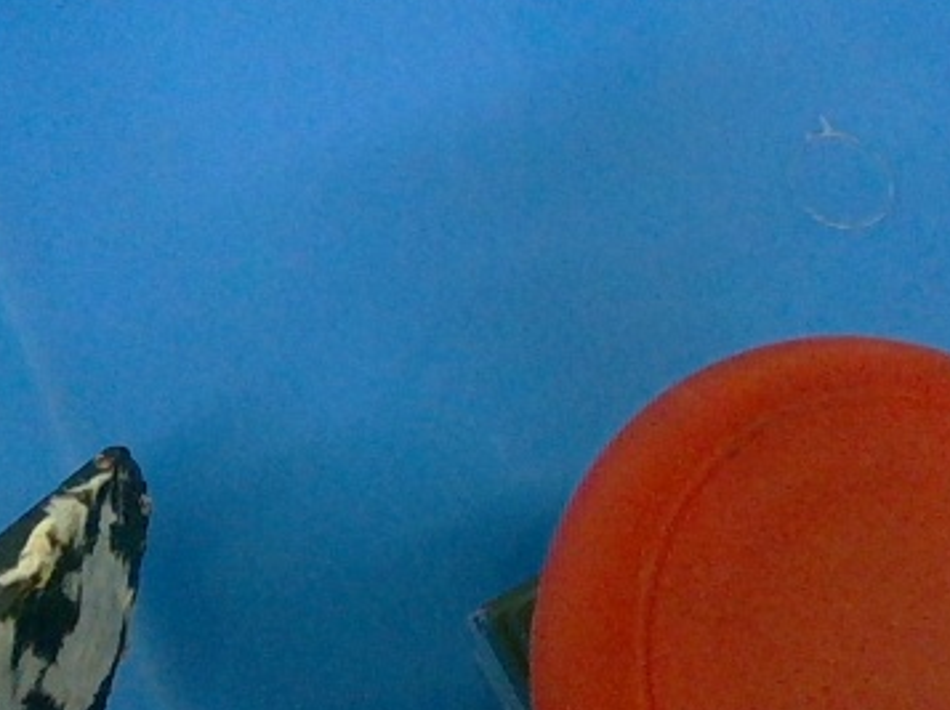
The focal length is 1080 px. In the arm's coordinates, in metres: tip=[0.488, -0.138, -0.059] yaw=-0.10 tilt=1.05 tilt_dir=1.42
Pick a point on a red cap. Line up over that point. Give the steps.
Red cap: pixel (903, 612)
Going straight down, the gripper lands at: (593, 481)
Gap right in the picture ≈ 0.012 m
Gap up in the picture ≈ -0.018 m
Picture right, in the arm's axes = (cos(yaw), sin(yaw)) = (cos(-0.10), sin(-0.10)) = (0.995, -0.100)
Picture up, in the arm's axes = (-sin(yaw), cos(yaw)) = (0.100, 0.995)
Move = gap right * picture right + gap up * picture up = 0.012 * (0.995, -0.100) + (-0.018) * (0.100, 0.995) = (0.010, -0.019) m
Goal = tip + move = (0.488, -0.138) + (0.010, -0.019) = (0.498, -0.157) m
Distance to move = sqrt(0.010^2 + (-0.019)^2) = 0.021 m
Already lined up (within 0.02 m)? 0.021 >= 0.02, so no
